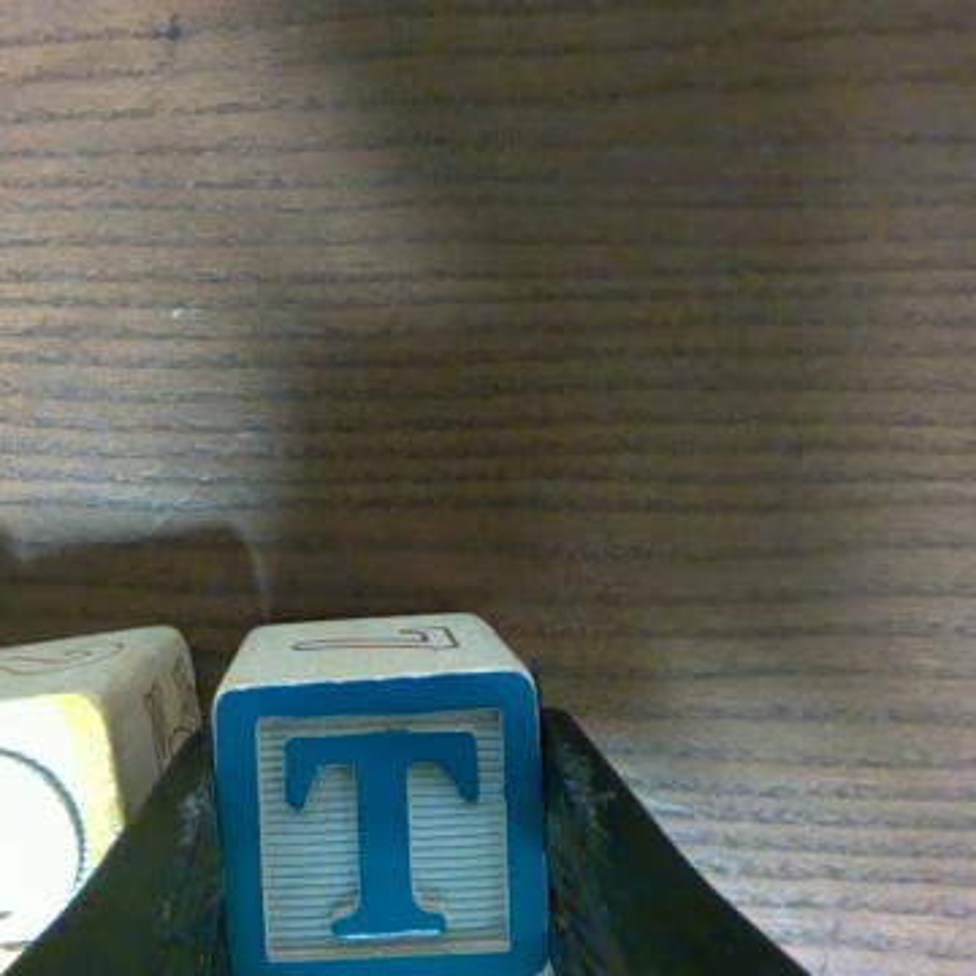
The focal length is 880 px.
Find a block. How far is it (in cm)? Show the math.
Position in the image: (372, 708)
Edge pixels: (221, 806), (538, 791)
Size in the image = √((538 - 221)² + (806 - 791)²) = 317 px
Real size ≈ 2.9 cm
Distance from the camera = focal length × real size / size in the image = 880 × 2.9 / 317 = 8.1 cm
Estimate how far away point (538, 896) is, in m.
0.08
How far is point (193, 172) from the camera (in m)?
0.11
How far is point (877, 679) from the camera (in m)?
0.11
